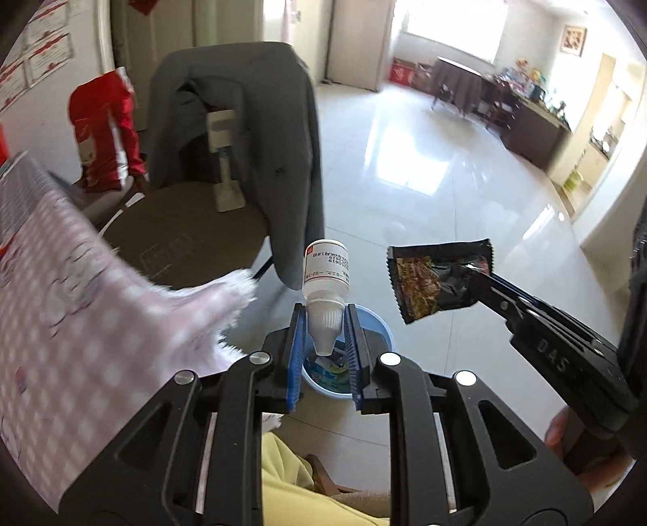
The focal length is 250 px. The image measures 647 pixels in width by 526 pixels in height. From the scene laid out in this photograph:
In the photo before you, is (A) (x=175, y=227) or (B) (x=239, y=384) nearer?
(B) (x=239, y=384)

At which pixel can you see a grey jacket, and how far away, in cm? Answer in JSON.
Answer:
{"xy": [251, 142], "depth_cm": 45.0}

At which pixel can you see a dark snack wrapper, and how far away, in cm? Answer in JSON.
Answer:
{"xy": [437, 279], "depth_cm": 15.9}

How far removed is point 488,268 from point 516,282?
1.290 meters

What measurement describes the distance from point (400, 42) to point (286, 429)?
450.6 centimetres

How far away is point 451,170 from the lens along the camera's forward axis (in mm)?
1634

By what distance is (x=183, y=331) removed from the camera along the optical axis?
12.0 cm

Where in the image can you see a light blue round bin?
(374,328)

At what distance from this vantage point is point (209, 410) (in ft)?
0.200

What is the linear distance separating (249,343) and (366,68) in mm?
3111

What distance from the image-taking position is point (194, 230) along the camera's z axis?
1.724 feet

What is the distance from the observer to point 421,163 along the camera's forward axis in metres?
1.630

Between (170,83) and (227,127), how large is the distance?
0.226m

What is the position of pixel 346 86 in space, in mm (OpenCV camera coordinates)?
(268, -2061, 2673)

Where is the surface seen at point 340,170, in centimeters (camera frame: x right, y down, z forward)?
(9.2, -46.5, 143.4)

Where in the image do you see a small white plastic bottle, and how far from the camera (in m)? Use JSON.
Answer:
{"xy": [326, 275], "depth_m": 0.123}

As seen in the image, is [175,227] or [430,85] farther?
[430,85]

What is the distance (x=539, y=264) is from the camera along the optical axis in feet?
3.807

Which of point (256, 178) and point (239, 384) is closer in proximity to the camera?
point (239, 384)

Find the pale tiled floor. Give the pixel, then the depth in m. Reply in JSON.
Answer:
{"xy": [425, 182], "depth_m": 1.475}

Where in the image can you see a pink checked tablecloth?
[101, 304]

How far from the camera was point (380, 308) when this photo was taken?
909 mm

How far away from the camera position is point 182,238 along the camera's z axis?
0.505 metres
